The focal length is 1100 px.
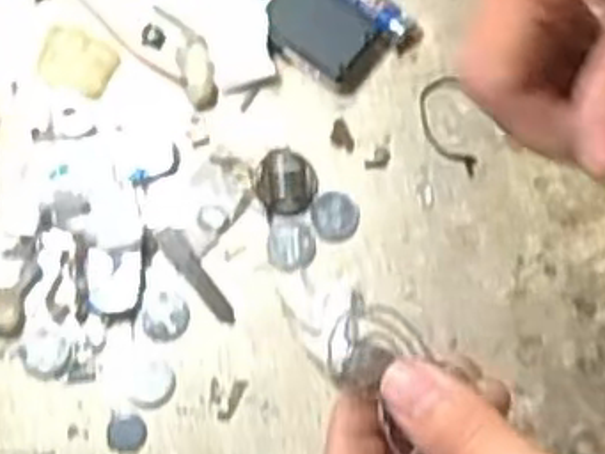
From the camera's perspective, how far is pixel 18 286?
425mm

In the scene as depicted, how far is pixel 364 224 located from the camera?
1.446 feet

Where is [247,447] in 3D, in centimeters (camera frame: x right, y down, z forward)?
(-2.1, 8.5, 42.1)

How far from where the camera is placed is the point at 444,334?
0.432 meters

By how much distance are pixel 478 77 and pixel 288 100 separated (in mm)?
183

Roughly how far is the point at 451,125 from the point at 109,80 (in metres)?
0.141

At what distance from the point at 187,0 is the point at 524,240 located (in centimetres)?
16.9

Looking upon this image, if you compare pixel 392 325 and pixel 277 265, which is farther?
pixel 277 265

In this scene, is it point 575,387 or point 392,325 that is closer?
point 392,325

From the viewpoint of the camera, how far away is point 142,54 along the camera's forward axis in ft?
1.476

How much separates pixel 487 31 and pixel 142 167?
0.665 feet

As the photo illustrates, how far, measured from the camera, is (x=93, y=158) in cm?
43.8

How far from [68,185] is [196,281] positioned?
0.209 ft

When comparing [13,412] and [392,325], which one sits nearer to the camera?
[392,325]

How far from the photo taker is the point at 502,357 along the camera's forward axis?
43.2 centimetres

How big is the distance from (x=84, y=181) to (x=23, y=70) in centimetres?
5.5

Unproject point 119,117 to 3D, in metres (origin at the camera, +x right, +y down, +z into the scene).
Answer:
(-0.074, -0.044, 0.443)

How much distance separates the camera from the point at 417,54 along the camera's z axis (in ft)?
1.494

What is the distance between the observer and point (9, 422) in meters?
0.419

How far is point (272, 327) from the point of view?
1.414ft

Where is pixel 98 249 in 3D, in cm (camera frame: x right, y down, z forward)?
(-8.0, 0.9, 42.6)
